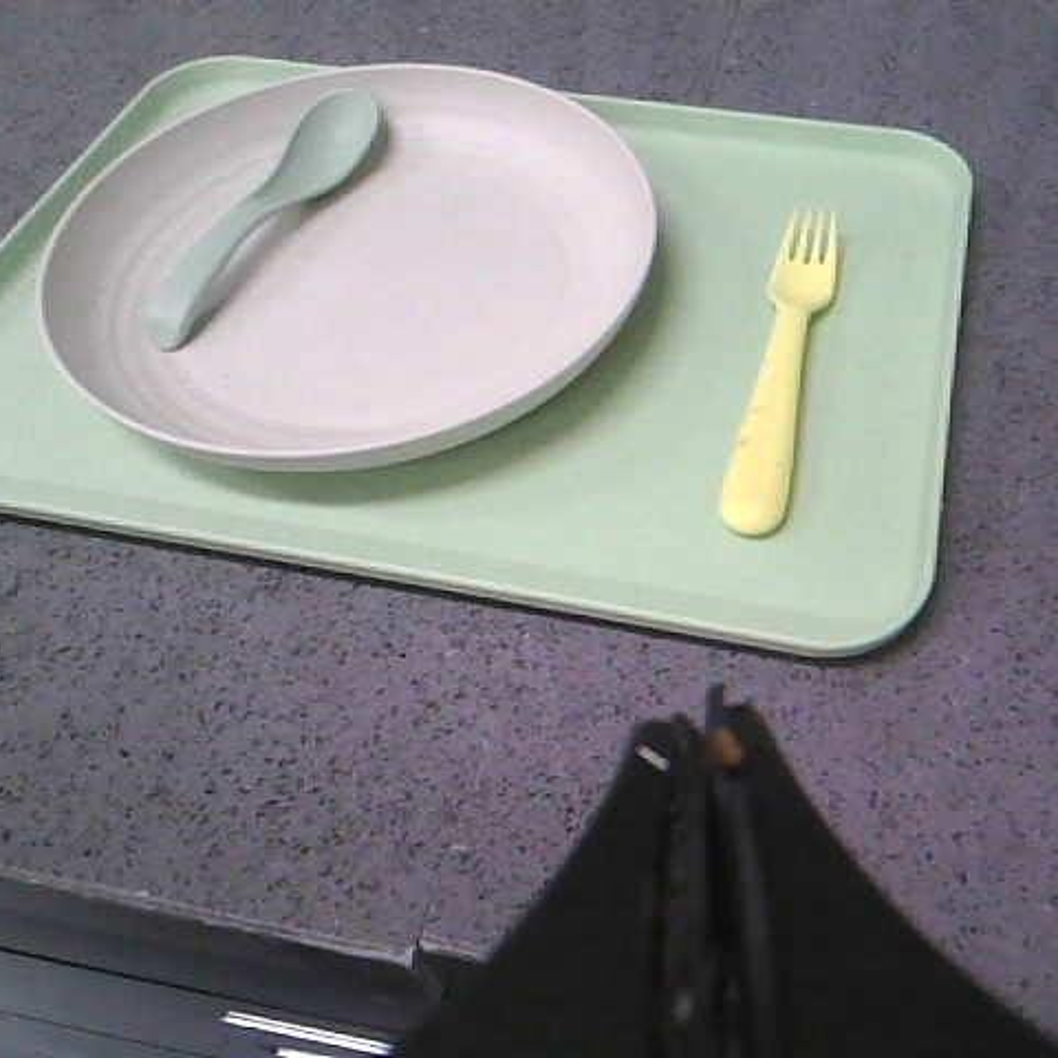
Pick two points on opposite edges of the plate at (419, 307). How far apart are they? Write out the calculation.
Physical size ≈ 22.0 cm
Opposite edges: (49, 345), (652, 194)
Size in pixels = √((652 - 49)² + (345 - 194)²) = 622 px
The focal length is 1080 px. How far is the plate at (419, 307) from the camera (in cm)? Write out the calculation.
Distance from the camera = focal length × physical size / size in pixels = 1080 × 22.0 / 622 = 38.2 cm
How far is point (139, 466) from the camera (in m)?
0.38
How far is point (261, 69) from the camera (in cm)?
51.6
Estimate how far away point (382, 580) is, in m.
0.35
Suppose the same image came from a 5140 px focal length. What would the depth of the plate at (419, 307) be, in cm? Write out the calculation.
Distance from the camera = focal length × physical size / size in pixels = 5140 × 22.0 / 622 = 181.8 cm
